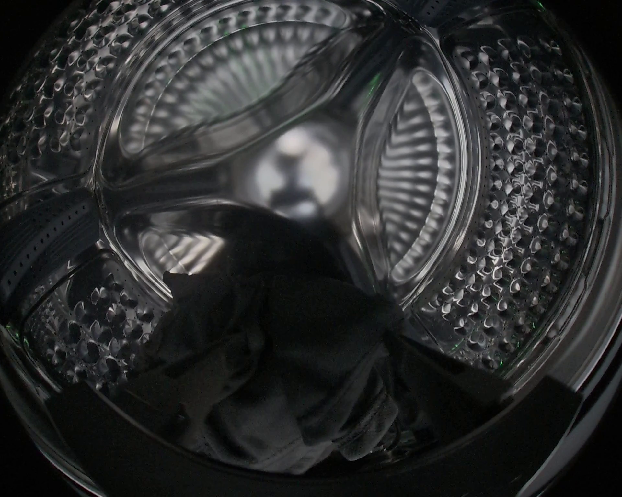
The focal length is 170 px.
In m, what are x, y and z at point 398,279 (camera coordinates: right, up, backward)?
(0.134, -0.046, -0.235)

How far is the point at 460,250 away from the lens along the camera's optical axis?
0.666 feet

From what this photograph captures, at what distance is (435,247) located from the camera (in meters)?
0.233

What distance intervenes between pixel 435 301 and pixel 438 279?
0.035 m

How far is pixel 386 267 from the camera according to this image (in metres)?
0.213

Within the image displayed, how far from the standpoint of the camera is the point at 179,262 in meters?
0.176

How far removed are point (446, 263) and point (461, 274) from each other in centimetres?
3.1

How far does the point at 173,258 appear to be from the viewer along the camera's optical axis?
0.174 meters

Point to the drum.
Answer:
[517, 161]

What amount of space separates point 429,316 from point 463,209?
0.562ft

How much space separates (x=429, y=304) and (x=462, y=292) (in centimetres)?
5.4

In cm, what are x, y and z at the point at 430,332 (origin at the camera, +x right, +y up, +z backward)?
(17.5, -12.2, -19.7)

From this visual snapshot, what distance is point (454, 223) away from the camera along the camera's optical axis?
0.212 m

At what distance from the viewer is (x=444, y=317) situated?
19.0 centimetres

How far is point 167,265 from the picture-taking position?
0.570 feet
